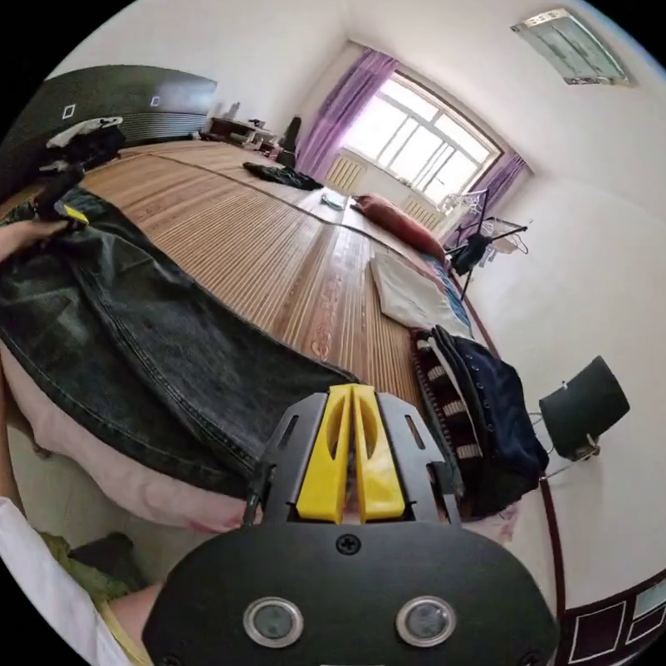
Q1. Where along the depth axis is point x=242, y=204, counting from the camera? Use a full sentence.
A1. Point x=242, y=204 is at a depth of 32.5 inches.

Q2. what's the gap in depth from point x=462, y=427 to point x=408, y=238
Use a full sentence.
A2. In this image, point x=408, y=238 is behind point x=462, y=427 by roughly 42.9 inches.

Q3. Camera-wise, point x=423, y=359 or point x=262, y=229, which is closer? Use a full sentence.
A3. Between point x=262, y=229 and point x=423, y=359, the nearer to the camera turns out to be point x=423, y=359.

